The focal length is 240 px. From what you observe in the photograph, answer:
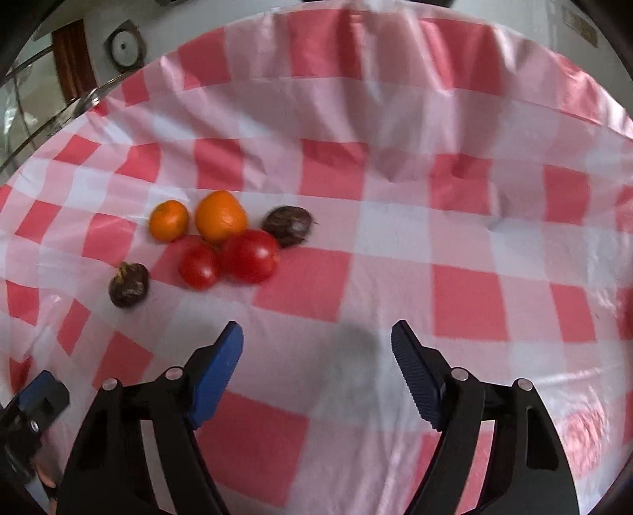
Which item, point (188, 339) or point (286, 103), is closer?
point (188, 339)

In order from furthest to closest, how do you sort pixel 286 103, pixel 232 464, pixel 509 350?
pixel 286 103 → pixel 509 350 → pixel 232 464

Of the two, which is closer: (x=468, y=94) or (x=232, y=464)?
(x=232, y=464)

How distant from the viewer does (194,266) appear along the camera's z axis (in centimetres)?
14.9

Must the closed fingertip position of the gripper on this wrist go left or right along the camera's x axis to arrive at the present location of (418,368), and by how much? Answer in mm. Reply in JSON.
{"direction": "right", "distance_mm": 36}

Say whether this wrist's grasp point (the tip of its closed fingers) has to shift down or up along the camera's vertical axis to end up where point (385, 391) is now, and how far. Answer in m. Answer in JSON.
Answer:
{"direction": "down", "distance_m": 0.030}

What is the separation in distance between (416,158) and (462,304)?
11.6cm

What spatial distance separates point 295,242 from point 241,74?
143 mm

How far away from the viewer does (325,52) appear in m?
0.119

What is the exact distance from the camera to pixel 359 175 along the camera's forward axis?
0.656ft

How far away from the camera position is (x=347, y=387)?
11.4 centimetres

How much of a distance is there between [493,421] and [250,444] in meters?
0.132

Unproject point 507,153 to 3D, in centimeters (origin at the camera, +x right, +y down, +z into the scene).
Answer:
(15.1, -8.7, 13.5)

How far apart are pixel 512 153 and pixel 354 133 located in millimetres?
133

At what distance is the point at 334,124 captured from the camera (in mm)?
168

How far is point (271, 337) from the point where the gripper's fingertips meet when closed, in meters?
0.030

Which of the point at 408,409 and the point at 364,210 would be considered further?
the point at 364,210

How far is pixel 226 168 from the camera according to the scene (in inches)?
8.39

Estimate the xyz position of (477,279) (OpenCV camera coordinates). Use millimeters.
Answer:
(113, 11, 145)

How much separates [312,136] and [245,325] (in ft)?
0.504

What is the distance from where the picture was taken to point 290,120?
0.566ft

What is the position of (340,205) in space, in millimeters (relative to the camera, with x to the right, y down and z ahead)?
(19, -48, 201)

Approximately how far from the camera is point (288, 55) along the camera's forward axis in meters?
0.124

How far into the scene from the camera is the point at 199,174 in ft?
0.724

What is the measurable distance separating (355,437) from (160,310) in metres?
0.156

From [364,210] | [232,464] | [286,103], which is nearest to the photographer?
[232,464]

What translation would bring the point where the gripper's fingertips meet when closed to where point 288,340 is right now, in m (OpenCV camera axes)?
(-0.018, 0.008, 0.005)
